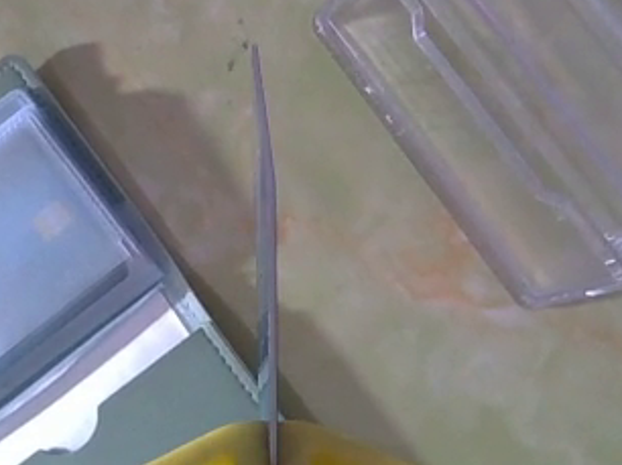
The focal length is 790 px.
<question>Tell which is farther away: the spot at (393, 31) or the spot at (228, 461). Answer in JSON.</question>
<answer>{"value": "spot at (393, 31)"}</answer>
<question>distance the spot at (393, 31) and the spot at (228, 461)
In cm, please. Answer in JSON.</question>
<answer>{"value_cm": 17.2}</answer>
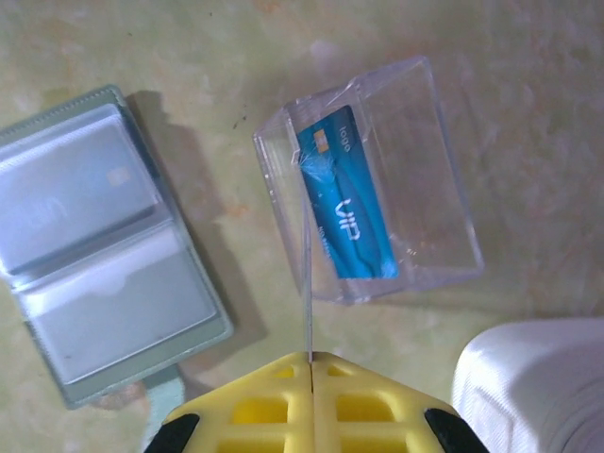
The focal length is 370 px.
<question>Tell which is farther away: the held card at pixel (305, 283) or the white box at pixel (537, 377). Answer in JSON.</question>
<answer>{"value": "held card"}</answer>
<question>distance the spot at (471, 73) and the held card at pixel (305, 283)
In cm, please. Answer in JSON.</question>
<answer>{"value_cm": 16.8}</answer>
